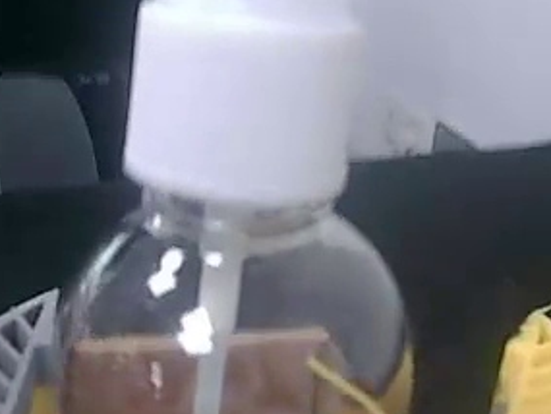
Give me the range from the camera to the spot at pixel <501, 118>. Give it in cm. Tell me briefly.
Along the camera's viewing axis, the spot at pixel <501, 118> is 132.3 centimetres out.
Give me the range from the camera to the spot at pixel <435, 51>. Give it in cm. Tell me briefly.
Along the camera's viewing axis, the spot at pixel <435, 51> is 146.9 centimetres out.
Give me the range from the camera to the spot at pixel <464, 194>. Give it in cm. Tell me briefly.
Along the camera's viewing axis, the spot at pixel <464, 194> is 36.3 centimetres out.
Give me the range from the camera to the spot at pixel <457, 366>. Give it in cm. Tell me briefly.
Along the camera's viewing axis, the spot at pixel <457, 366> is 26.2 centimetres out.
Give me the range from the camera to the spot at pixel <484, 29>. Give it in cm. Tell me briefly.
Along the camera's viewing axis, the spot at pixel <484, 29> is 133.7 centimetres out.
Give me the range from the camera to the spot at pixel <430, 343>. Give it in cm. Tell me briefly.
Along the camera's viewing axis, the spot at pixel <430, 343> is 27.1 centimetres out.
